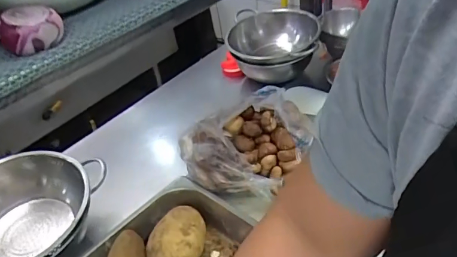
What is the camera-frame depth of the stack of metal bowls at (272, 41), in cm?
117.5
